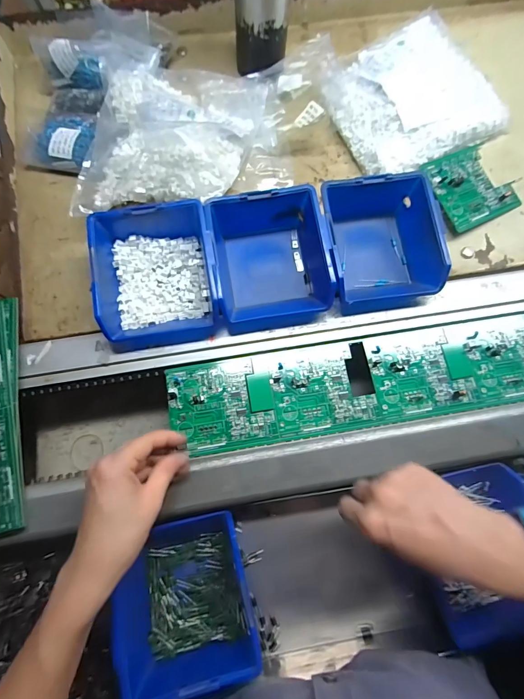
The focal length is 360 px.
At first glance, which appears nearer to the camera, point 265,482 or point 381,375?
point 265,482

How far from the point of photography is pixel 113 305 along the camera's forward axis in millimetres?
384

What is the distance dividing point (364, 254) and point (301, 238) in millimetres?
78

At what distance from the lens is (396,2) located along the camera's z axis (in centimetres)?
48.8

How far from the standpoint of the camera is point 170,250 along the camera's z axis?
0.411 metres

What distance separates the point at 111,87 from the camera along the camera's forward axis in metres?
0.417

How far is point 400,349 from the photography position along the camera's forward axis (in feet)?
1.305

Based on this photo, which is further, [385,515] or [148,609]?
[148,609]

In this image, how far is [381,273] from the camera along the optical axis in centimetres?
43.0

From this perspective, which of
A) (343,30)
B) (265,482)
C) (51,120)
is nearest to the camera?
(265,482)

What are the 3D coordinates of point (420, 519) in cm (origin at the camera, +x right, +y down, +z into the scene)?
(11.4, 12.2, 25.8)

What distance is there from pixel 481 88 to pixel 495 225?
16.9 cm

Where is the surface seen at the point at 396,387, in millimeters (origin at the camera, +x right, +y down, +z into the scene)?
(144, 41, 386)

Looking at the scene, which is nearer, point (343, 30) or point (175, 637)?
point (175, 637)

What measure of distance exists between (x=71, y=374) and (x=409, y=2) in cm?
65.3

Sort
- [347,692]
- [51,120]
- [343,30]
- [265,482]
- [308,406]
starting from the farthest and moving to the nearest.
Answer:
[343,30] → [51,120] → [308,406] → [265,482] → [347,692]

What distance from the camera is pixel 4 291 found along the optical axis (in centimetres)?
50.5

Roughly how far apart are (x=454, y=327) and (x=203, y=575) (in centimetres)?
38.0

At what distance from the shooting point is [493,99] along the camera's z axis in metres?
0.438

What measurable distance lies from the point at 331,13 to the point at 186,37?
200 mm

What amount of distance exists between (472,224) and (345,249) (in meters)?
0.159

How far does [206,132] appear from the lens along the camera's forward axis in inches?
16.16

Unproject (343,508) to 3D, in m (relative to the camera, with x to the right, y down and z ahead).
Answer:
(0.068, 0.132, 0.299)
